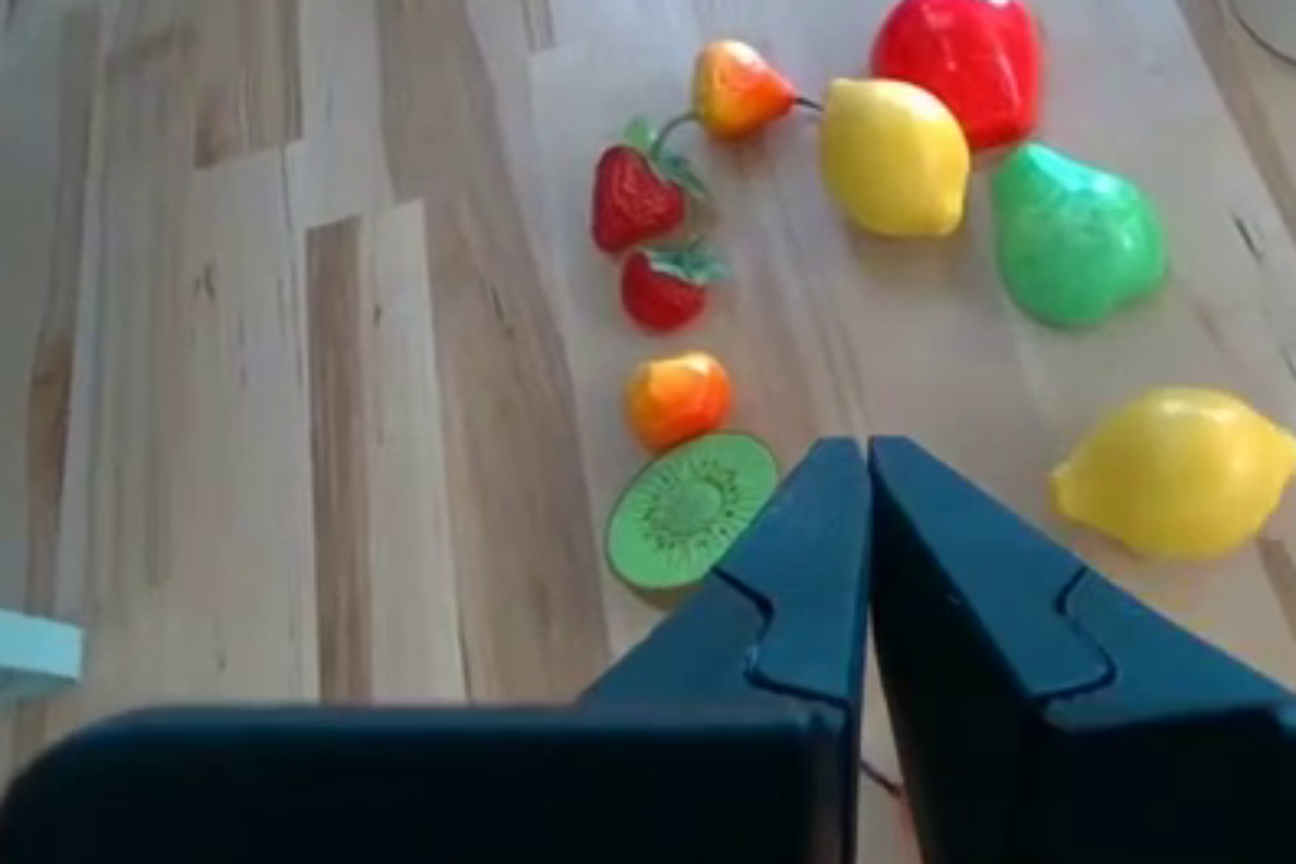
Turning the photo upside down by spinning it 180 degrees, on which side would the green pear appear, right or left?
left
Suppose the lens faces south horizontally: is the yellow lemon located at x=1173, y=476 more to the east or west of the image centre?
west
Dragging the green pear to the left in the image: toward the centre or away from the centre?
toward the centre
